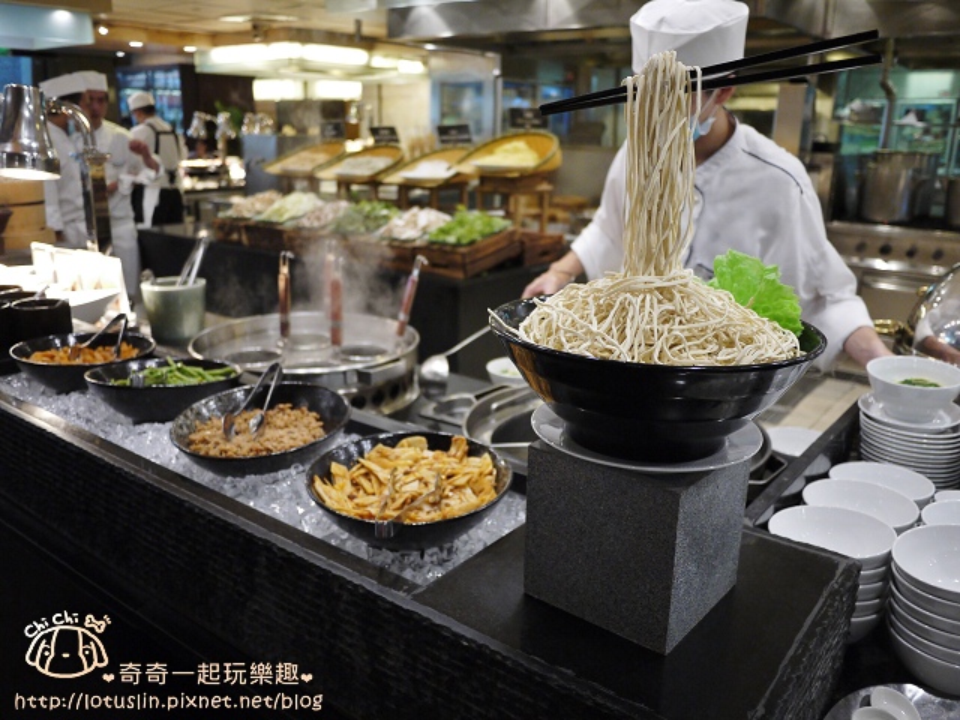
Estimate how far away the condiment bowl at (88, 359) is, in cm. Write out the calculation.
Endpoints: (15, 363), (156, 346)
Real size ≈ 36.5 cm
Size in pixels = √((156 - 15)² + (363 - 346)²) = 142 px
Focal length ≈ 780 px
Depth = focal length × real size / size in pixels = 780 × 36.5 / 142 = 200.5 cm
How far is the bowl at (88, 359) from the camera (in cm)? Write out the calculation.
Endpoints: (14, 362), (155, 345)
Real size ≈ 36.7 cm
Size in pixels = √((155 - 14)² + (362 - 345)²) = 142 px
Depth = focal length × real size / size in pixels = 780 × 36.7 / 142 = 201.6 cm
